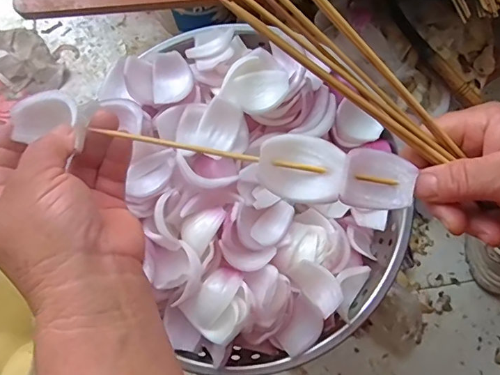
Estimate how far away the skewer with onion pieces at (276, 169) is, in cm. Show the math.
Endpoints: (92, 131), (417, 171)
Actual size ~ 20.2 cm
Apparent size = sqrt((417 - 92)**2 + (171 - 131)**2) = 327 px
Focal length ~ 440 px
Depth = focal length * actual size / apparent size = 440 * 20.2 / 327 = 27.2 cm
